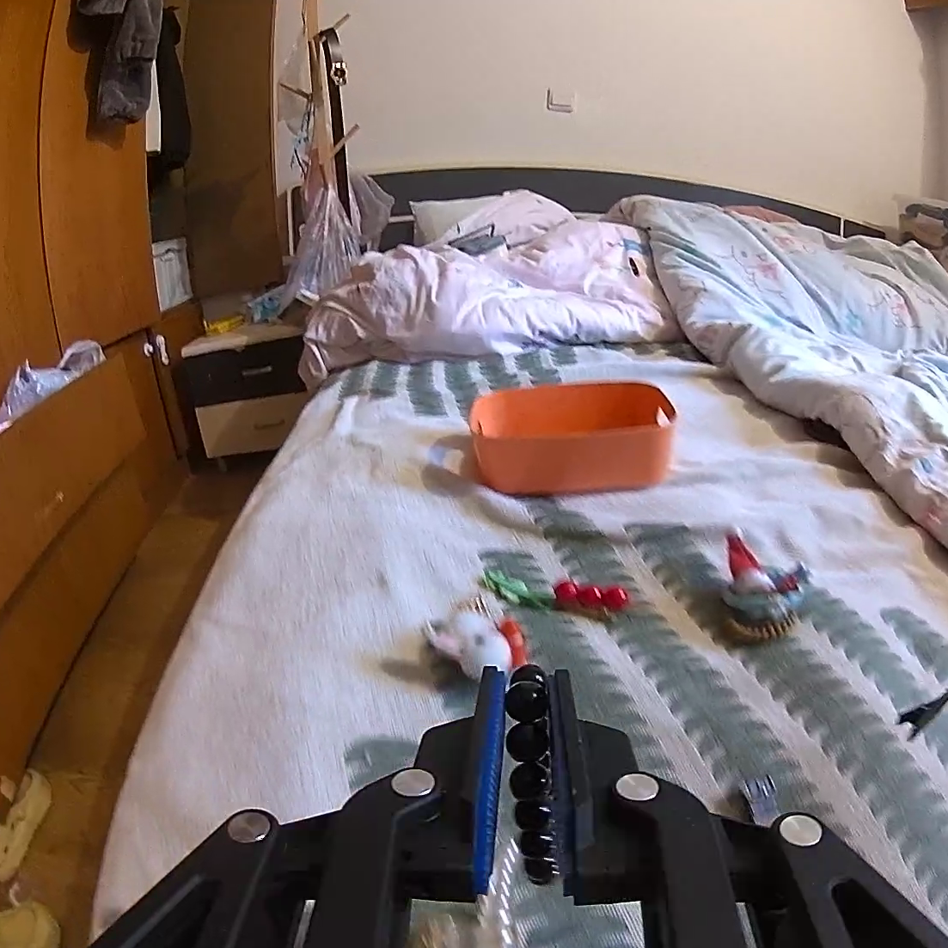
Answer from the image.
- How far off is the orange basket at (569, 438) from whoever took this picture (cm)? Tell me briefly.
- From the lens, the orange basket at (569, 438) is about 45.9 centimeters away.
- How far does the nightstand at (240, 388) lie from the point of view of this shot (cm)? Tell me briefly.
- From the lens, the nightstand at (240, 388) is about 133.9 centimeters away.
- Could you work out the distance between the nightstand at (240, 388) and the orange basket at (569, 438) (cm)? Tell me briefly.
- The straight-line distance between the nightstand at (240, 388) and the orange basket at (569, 438) is 127.9 centimeters.
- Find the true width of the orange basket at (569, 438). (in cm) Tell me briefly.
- From the image, the width of the orange basket at (569, 438) is estimated at 18.3 centimeters.
